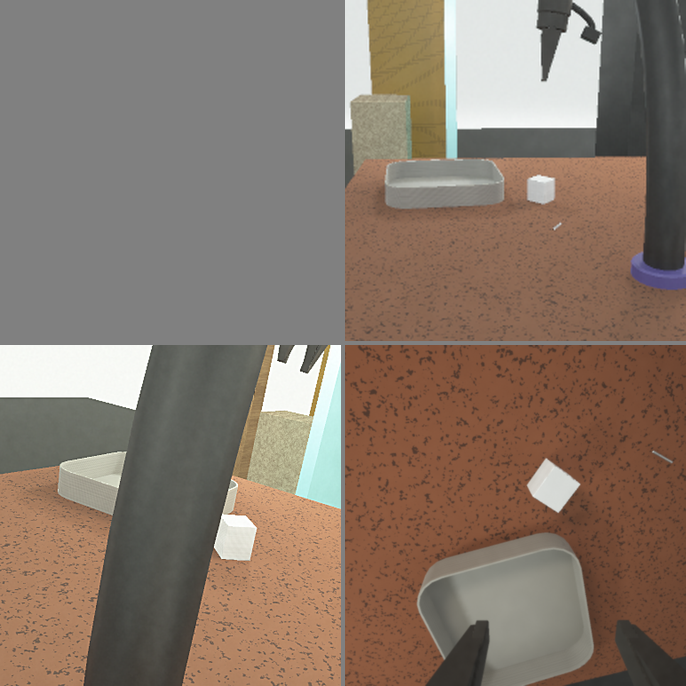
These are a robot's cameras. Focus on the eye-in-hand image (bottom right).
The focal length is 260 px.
**Question:** Of the two, the block at <552, 486> and the surface at <513, 645>, which is closest to the camera?
a) the block at <552, 486>
b) the surface at <513, 645>
**Answer:** a) the block at <552, 486>

**Question:** Of the two, the surface at <513, 460> and the surface at <424, 667>, which is closest to the camera?
a) the surface at <424, 667>
b) the surface at <513, 460>
**Answer:** b) the surface at <513, 460>

**Question:** Of the two, the surface at <539, 473> and the tray at <514, 607>, which is closest to the camera?
a) the tray at <514, 607>
b) the surface at <539, 473>
**Answer:** b) the surface at <539, 473>

**Question:** Of the two, the surface at <537, 584> and the surface at <544, 363>, which is closest to the camera?
a) the surface at <544, 363>
b) the surface at <537, 584>
**Answer:** a) the surface at <544, 363>

**Question:** Give an estimate of the distance between the tray at <514, 607> and the block at <552, 486>.
a) 2.1 inches
b) 8.4 inches
c) 16.7 inches
d) 4.2 inches
**Answer:** b) 8.4 inches

**Question:** Checking: how far is the surface at <385, 466> from my camera right now?
a) 6.2 inches
b) 1.6 inches
c) 12.0 inches
d) 3.2 inches
**Answer:** c) 12.0 inches

**Question:** Could you tell me how far apart the surface at <513, 645> and the surface at <385, 466> really are?
a) 27.5 inches
b) 57.8 inches
c) 13.1 inches
**Answer:** c) 13.1 inches

